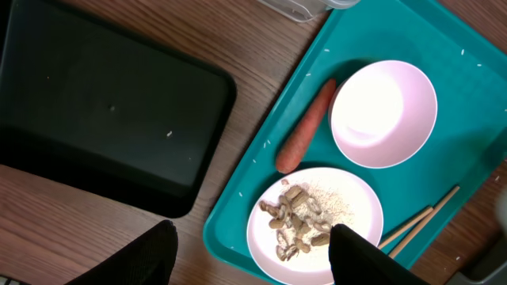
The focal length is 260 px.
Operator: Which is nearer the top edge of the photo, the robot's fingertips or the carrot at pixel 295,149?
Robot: The carrot at pixel 295,149
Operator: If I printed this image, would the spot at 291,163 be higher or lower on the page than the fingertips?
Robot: Higher
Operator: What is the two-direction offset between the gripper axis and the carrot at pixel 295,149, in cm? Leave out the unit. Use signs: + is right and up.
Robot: 4.9, -7.0
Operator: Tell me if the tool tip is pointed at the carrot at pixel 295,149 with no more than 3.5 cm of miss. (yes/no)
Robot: No
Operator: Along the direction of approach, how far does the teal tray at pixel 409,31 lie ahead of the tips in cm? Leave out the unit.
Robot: 26.2
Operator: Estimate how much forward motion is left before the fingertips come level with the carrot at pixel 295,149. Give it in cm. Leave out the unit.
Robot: 20.4
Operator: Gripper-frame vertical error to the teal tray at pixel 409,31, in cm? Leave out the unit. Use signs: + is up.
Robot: 5.8
